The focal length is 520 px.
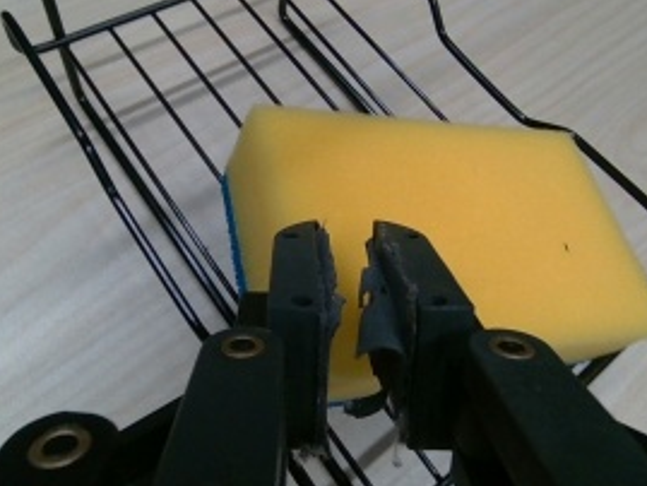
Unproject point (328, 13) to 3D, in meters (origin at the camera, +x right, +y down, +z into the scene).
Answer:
(0.002, -0.117, 0.265)

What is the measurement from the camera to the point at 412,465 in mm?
182

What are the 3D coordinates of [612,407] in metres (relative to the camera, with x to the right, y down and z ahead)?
(0.112, 0.064, 0.206)

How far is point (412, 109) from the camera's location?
0.25 metres

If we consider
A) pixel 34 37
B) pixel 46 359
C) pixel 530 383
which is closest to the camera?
pixel 530 383

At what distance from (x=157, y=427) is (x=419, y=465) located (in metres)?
0.14

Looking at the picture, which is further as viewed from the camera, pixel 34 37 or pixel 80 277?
pixel 34 37

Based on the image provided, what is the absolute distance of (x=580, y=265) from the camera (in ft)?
0.49

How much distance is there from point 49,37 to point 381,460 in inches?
8.80

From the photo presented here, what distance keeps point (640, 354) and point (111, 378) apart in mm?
207

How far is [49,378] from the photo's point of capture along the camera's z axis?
16.9cm

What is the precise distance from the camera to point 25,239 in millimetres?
186

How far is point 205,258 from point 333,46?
0.422ft

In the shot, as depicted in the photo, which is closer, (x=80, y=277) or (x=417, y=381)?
(x=417, y=381)

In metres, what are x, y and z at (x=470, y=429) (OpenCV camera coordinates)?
(0.021, 0.027, 0.076)

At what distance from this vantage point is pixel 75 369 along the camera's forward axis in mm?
172

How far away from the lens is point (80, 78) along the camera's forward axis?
0.724ft

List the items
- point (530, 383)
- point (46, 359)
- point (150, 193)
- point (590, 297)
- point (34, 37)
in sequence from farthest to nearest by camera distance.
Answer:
1. point (34, 37)
2. point (150, 193)
3. point (46, 359)
4. point (590, 297)
5. point (530, 383)

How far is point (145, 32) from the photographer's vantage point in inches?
9.37

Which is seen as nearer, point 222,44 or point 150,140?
point 150,140

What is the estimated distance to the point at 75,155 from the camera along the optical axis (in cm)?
20.5

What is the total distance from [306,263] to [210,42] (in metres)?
0.19

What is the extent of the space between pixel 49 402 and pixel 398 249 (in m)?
0.14
